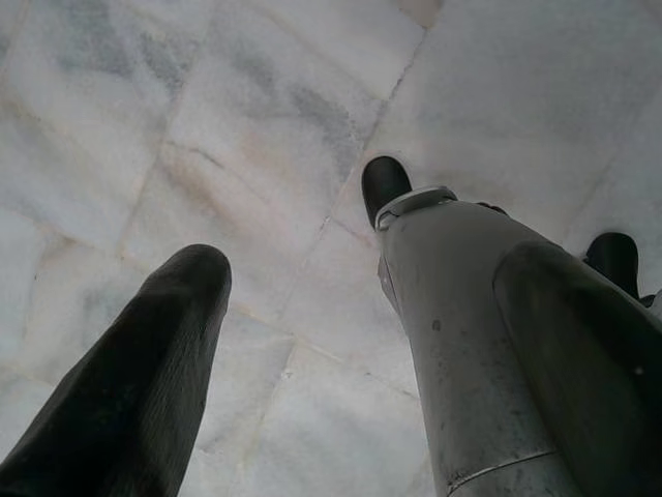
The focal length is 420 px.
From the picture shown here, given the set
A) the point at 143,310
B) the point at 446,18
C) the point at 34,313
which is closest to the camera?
the point at 143,310

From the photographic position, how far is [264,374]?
0.654 meters

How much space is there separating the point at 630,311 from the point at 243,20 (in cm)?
60.7

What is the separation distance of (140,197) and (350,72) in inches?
13.68

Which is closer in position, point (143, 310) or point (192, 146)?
point (143, 310)

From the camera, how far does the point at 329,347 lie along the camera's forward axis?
643 millimetres

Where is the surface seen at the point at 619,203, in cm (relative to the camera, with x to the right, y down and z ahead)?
(40.0, -6.8, 58.6)

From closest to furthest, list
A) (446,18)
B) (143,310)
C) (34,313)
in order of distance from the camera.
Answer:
(143,310), (446,18), (34,313)

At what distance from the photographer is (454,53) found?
551 mm

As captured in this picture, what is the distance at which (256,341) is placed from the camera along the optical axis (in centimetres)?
64.3

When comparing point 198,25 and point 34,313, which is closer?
point 198,25

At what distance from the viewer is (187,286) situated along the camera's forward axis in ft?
0.249

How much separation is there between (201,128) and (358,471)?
23.23 inches

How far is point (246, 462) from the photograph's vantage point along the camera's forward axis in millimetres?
684

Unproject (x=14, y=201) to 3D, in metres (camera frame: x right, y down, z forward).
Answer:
(-0.481, -0.075, 0.615)

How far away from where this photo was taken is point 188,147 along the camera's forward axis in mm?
587

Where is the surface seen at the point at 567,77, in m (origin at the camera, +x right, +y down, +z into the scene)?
(0.311, -0.234, 0.556)

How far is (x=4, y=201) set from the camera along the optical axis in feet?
2.019

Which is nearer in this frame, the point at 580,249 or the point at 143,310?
the point at 143,310

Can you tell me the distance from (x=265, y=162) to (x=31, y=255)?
392 millimetres

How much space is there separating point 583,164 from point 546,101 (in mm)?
102

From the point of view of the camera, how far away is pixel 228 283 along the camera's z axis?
0.099 meters

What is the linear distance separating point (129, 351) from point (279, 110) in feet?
1.817
